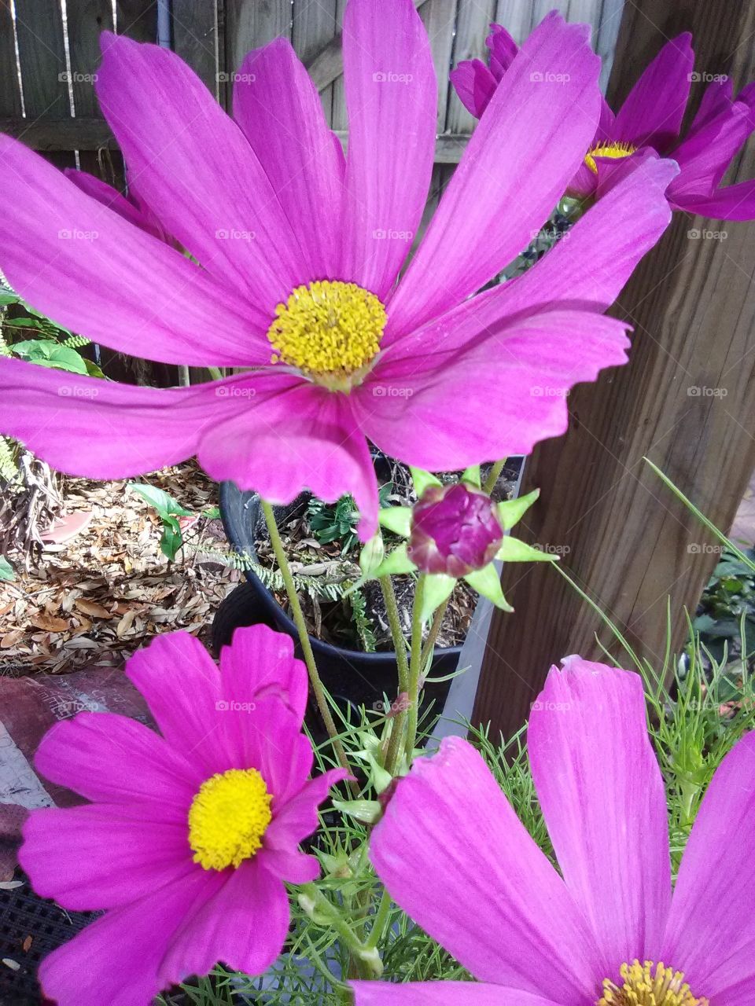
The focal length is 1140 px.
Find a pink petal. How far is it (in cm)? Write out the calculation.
Position in the image: (507, 173)
Edges: (408, 330), (586, 28)
Size in pixels = sqrt((586 - 408)^2 + (330 - 28)^2) = 351 px
Real size: about 4.2 cm
Depth = focal length * real size / size in pixels = 1140 * 4.2 / 351 = 13.6 cm
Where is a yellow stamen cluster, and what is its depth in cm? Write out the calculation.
Position in the image: (328, 331)
Edges: (270, 342), (384, 319)
Size in pixels = sqrt((384 - 270)^2 + (342 - 319)^2) = 116 px
Real size: about 1.6 cm
Depth = focal length * real size / size in pixels = 1140 * 1.6 / 116 = 15.7 cm
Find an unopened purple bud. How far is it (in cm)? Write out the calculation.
Position in the image: (454, 530)
Edges: (416, 564), (489, 497)
Size in pixels = sqrt((489 - 416)^2 + (564 - 497)^2) = 99 px
Real size: about 1.1 cm
Depth = focal length * real size / size in pixels = 1140 * 1.1 / 99 = 12.7 cm
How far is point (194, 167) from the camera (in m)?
0.143
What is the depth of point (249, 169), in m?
0.146
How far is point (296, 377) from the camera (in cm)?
15.5
